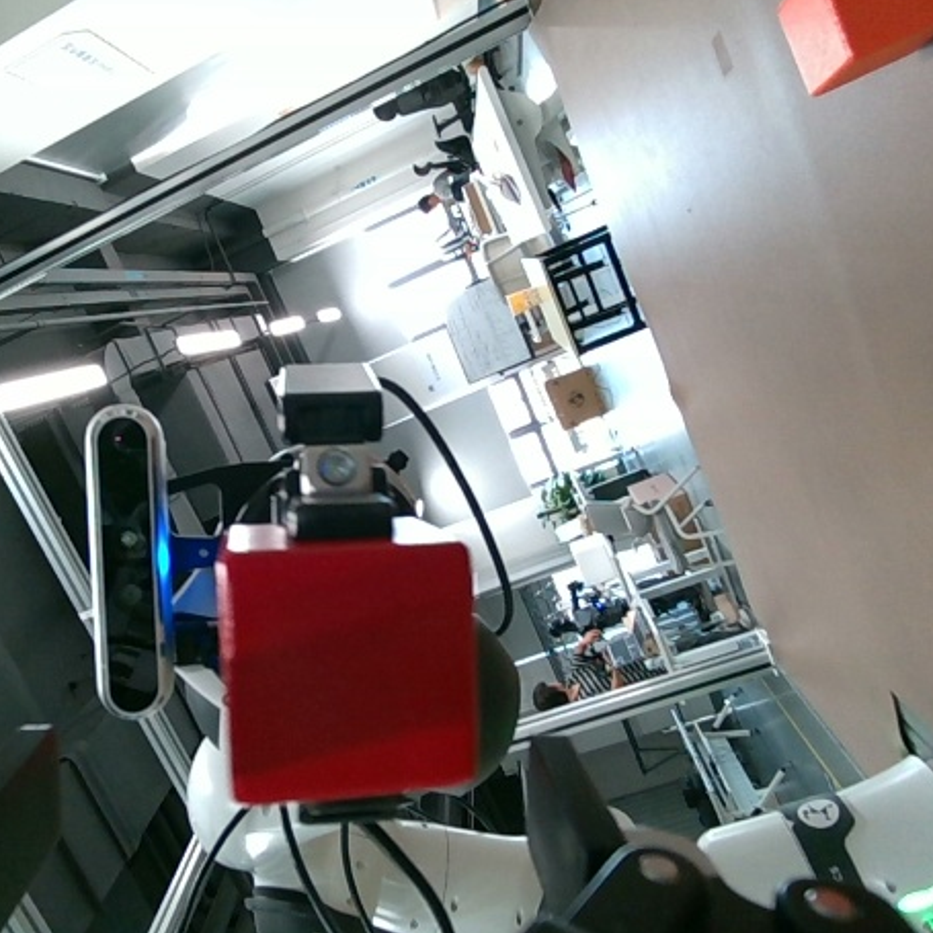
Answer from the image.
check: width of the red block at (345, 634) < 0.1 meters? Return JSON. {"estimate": true}
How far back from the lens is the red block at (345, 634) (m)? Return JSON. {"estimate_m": 0.169}
